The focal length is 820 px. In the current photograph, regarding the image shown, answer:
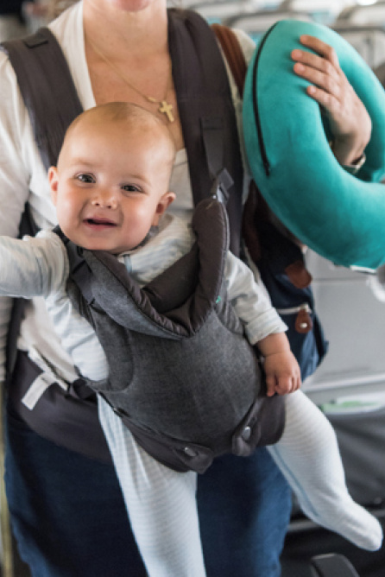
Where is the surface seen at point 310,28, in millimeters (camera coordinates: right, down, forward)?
(200, -442, 1370)

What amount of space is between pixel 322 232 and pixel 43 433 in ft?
1.93

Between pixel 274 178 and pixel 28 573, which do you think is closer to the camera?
pixel 274 178

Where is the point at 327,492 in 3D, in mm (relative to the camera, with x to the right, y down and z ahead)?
(243, 367, 1512)

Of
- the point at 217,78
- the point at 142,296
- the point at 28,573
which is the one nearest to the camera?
the point at 142,296

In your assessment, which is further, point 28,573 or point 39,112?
point 28,573

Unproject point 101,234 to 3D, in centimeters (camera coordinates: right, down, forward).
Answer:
(-13, -8, 119)

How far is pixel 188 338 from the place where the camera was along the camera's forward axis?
1.22 metres

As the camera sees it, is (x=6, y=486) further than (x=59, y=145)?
Yes

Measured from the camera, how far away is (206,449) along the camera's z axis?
4.28 ft

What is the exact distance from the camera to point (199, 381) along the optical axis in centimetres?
126

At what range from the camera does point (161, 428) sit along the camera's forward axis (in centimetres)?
129

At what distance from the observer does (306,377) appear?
1591mm

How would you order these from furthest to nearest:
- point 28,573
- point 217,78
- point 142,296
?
1. point 28,573
2. point 217,78
3. point 142,296

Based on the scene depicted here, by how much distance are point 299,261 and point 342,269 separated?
24.4 inches

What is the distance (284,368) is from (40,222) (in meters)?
0.47

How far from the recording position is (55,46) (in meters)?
1.31

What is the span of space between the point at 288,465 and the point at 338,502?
15 centimetres

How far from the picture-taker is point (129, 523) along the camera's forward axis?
59.0 inches

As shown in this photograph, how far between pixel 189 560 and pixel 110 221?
1.91 ft

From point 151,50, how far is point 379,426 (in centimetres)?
136

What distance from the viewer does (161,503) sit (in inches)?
52.4

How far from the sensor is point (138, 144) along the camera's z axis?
3.85ft
